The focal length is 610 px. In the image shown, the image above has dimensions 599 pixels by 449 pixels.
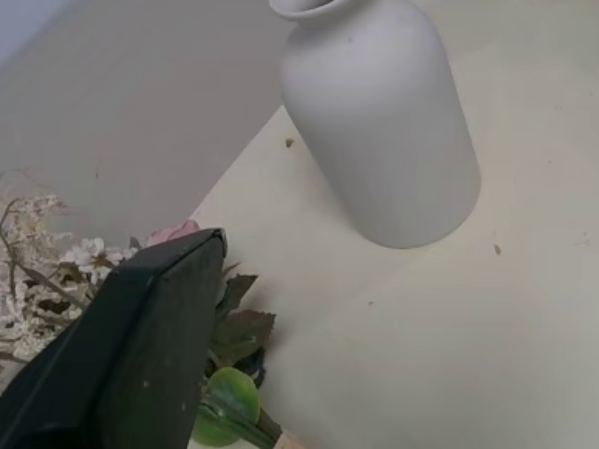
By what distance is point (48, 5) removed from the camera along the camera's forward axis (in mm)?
706

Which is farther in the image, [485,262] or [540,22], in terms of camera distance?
[540,22]

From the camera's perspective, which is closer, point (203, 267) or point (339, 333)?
point (203, 267)

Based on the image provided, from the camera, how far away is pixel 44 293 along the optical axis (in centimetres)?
30.5

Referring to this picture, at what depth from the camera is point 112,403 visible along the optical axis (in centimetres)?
6.6

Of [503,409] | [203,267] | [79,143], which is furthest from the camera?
[79,143]

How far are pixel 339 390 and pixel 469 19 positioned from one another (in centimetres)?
27.0

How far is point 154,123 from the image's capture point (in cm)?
49.2

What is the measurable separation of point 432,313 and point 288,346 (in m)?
0.08

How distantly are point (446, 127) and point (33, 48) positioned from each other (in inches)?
21.66

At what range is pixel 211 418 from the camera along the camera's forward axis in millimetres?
283

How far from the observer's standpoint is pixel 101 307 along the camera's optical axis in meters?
0.08

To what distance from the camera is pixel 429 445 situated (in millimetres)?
260

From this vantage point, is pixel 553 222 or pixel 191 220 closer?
pixel 553 222

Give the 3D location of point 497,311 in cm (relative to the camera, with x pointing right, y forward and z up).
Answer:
(9.4, 28.2, -4.2)

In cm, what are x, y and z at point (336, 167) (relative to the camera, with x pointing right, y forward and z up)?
(1.8, 28.8, 2.7)

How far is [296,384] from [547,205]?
0.512ft

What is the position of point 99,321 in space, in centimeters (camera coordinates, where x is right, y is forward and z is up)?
(-2.3, 7.4, -1.1)

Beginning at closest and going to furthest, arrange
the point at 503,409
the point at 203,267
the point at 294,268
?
the point at 203,267 → the point at 503,409 → the point at 294,268

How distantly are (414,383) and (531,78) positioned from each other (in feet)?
0.66

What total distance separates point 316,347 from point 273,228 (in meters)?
0.09

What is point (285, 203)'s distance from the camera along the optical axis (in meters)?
0.38

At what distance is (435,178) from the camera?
29.2cm
